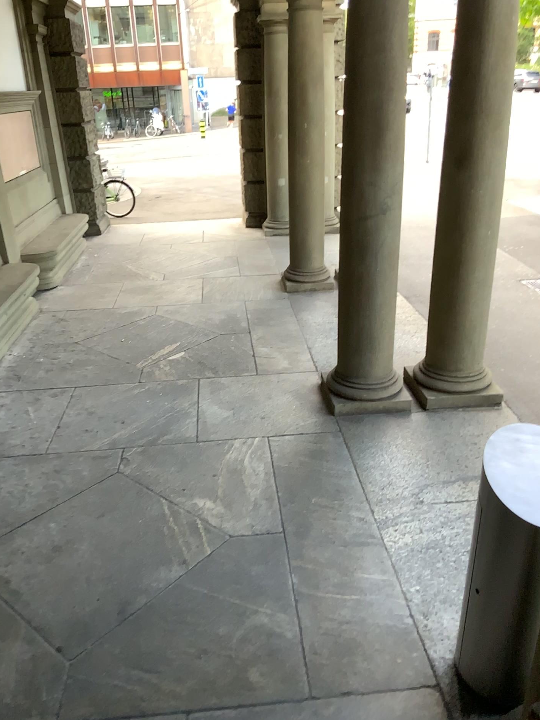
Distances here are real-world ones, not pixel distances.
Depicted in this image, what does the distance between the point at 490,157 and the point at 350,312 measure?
1.35 metres

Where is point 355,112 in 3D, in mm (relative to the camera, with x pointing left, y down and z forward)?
(-534, -1544, 3767)

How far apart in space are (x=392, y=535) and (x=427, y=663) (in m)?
0.78

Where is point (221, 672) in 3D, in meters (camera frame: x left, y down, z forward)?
(0.20, 1.28, 2.50)

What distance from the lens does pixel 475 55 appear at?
143 inches

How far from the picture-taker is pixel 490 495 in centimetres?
210

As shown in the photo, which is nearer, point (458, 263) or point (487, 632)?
point (487, 632)

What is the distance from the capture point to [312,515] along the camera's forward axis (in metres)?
3.42

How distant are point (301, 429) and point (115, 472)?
1291 mm

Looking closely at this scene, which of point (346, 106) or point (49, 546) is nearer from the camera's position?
point (49, 546)

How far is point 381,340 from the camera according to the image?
4367 millimetres

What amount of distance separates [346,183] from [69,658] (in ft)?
10.0

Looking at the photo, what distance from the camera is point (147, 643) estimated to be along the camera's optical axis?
2.64 m

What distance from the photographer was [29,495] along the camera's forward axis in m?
3.64

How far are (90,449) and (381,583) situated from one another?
2150 mm

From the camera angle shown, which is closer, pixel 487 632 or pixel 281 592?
pixel 487 632

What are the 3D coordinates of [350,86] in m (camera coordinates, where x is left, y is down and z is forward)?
(-0.50, -1.70, 3.76)

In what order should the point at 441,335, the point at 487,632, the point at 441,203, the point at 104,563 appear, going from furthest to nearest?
1. the point at 441,335
2. the point at 441,203
3. the point at 104,563
4. the point at 487,632

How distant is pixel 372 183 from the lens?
12.6ft

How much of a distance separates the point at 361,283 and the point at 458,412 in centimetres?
123

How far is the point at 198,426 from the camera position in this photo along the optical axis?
4366 mm

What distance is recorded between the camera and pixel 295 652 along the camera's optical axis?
8.50ft

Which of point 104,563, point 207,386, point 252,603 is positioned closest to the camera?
point 252,603
